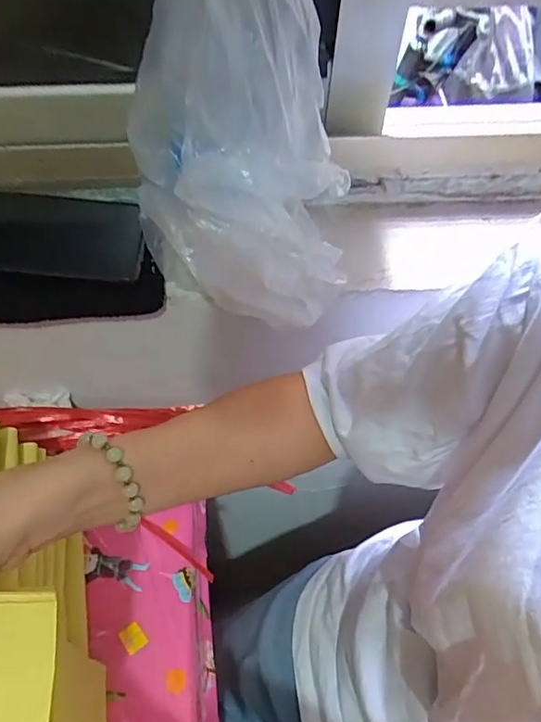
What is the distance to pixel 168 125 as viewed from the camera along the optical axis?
363 millimetres

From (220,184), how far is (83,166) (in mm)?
174

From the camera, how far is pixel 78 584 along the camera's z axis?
424 mm

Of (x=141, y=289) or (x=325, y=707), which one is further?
(x=325, y=707)

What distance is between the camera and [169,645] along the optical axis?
0.395 m

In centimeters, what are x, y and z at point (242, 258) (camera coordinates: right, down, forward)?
(-1.9, -6.5, 36.6)

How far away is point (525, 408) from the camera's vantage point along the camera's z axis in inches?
10.97

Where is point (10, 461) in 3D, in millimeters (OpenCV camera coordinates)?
(-209, 82, 417)

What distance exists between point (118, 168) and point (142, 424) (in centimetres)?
21.8

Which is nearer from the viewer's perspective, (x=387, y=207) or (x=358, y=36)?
(x=358, y=36)

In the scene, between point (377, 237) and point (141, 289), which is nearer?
point (141, 289)

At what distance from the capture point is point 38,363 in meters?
0.486

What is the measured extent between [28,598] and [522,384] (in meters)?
0.267

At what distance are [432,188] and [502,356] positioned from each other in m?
0.263

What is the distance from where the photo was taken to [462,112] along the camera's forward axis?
621mm

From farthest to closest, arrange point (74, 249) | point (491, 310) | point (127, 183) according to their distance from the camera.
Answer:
1. point (74, 249)
2. point (127, 183)
3. point (491, 310)

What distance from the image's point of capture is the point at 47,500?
0.808 feet

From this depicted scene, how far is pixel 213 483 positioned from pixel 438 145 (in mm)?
334

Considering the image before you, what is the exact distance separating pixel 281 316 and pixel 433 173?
201 mm

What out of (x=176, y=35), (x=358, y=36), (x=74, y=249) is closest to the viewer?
(x=176, y=35)

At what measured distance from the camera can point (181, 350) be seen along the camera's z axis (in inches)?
19.13

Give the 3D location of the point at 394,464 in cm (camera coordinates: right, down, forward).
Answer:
(8.4, 7.2, 35.8)

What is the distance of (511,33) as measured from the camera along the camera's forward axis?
119.9cm
